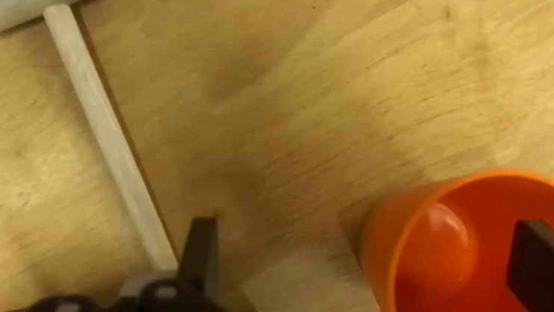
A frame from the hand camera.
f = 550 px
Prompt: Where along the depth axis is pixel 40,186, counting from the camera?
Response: 245 millimetres

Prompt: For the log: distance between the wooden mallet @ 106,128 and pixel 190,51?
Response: 52 millimetres

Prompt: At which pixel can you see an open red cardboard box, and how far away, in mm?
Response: not in frame

